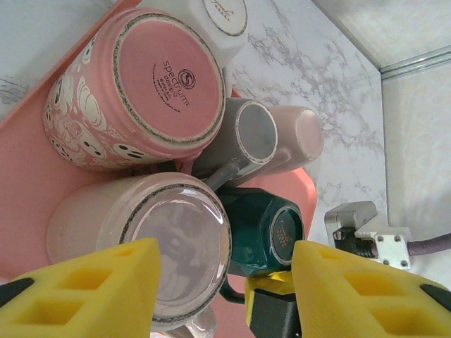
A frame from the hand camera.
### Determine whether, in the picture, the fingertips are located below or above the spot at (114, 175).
Below.

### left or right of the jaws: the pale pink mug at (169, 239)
Left.

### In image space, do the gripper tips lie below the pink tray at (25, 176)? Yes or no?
Yes.

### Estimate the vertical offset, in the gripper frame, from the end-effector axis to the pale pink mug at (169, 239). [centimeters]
Down: 3 cm.

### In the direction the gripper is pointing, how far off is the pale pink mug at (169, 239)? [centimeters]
4 cm.

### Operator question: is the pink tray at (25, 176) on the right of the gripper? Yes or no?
No.

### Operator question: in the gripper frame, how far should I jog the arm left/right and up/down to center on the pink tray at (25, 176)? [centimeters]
Left: 15 cm, then down: 3 cm.

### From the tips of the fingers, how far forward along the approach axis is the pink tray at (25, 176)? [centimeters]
10 cm.

